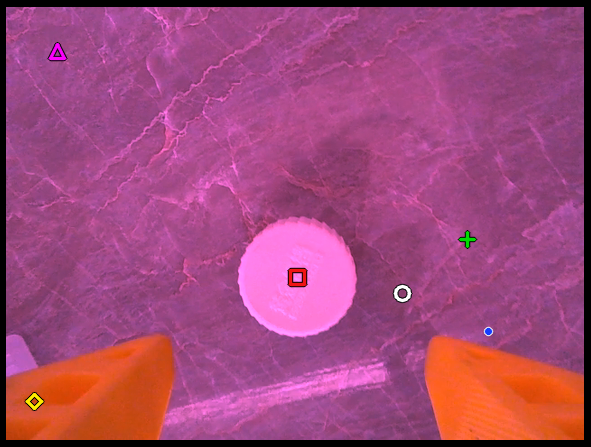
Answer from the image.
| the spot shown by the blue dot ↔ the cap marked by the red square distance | 78 mm |
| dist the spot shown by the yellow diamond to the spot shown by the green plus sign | 131 mm |
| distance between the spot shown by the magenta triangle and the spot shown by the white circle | 160 mm |
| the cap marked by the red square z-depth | 121 mm |
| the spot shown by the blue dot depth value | 134 mm |
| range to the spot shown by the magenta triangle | 132 mm |
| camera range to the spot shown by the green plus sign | 130 mm |
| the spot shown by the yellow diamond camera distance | 64 mm |
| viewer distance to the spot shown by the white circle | 134 mm |
